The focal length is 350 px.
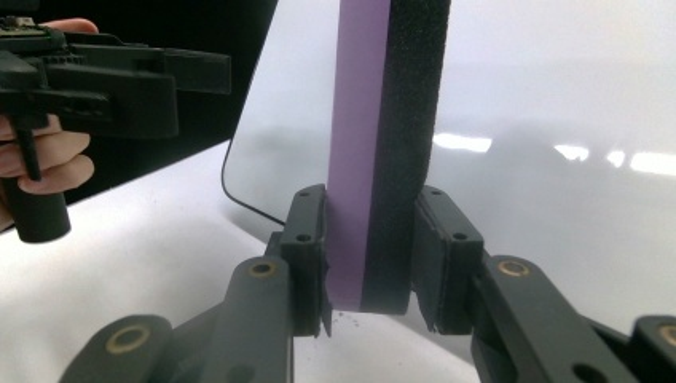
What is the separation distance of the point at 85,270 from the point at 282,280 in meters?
0.31

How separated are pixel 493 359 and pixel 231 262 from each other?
0.759ft

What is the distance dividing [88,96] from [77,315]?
206 mm

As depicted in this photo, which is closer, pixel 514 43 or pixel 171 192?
pixel 514 43

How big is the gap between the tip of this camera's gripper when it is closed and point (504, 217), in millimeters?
84

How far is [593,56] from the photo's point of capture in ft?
0.50

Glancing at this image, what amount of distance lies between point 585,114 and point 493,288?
0.12m

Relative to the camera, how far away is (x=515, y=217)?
15.7 centimetres

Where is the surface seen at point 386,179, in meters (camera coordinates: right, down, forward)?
(0.013, -0.003, 0.093)

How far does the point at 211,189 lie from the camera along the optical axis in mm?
394

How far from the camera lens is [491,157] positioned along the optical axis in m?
0.17

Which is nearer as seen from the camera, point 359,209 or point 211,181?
point 359,209

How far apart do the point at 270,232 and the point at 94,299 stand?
0.14m

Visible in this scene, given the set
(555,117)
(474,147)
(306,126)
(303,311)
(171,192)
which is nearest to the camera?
(303,311)

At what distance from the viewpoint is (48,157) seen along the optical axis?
0.18 metres

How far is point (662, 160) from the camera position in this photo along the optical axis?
0.13m

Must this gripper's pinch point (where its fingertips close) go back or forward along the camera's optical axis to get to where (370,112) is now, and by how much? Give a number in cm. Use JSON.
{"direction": "back", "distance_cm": 2.3}

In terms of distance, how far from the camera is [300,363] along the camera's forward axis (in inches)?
7.30

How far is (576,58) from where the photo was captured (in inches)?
6.13

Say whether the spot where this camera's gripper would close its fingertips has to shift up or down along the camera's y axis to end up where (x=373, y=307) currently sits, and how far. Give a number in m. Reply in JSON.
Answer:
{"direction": "down", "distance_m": 0.025}

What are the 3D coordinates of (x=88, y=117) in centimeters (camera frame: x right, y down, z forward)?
(-8.7, -2.6, 12.1)

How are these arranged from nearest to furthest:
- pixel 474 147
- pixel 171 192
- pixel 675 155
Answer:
1. pixel 675 155
2. pixel 474 147
3. pixel 171 192

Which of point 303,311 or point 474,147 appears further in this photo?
point 474,147

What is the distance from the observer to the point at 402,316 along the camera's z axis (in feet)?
0.66

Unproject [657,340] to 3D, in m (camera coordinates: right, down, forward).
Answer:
(0.052, 0.024, 0.056)

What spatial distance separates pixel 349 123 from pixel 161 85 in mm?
74

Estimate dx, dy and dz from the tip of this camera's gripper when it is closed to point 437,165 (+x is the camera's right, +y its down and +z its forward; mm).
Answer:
(46, -23, 75)
